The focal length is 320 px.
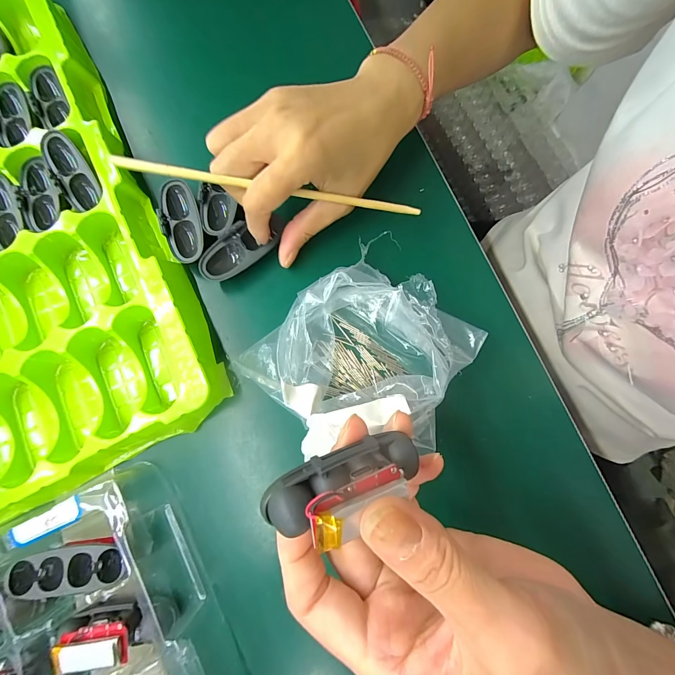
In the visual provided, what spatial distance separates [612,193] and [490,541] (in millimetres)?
229

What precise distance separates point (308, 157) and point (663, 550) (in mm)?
1090

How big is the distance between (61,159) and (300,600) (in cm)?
31.6

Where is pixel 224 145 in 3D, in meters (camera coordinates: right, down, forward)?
(-0.068, -0.117, 0.196)

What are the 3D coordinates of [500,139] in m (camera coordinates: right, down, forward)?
(0.393, -0.478, 0.780)

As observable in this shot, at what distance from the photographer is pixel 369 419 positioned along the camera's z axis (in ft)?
0.573

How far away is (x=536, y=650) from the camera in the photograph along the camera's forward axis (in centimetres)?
9.1

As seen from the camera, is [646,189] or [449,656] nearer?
[449,656]

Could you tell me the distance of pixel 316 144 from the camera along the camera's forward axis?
0.178 metres

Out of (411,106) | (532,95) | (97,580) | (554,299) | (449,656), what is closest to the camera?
(449,656)

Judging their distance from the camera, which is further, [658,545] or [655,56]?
[658,545]

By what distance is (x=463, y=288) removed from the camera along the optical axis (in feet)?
0.912

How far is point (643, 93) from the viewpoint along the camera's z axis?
193 mm

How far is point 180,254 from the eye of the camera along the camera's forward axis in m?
0.231

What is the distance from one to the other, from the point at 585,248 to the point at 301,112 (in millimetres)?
228

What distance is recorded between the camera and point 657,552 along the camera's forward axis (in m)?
0.727

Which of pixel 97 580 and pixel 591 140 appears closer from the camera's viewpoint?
pixel 97 580

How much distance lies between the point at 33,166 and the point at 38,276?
83 mm

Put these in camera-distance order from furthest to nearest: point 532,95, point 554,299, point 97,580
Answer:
point 532,95
point 554,299
point 97,580

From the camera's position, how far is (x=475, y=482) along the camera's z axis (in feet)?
0.702

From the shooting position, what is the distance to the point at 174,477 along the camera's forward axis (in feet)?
0.712

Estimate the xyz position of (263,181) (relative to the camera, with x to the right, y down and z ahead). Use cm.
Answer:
(-4.3, -9.0, 18.7)

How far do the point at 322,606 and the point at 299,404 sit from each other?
94mm
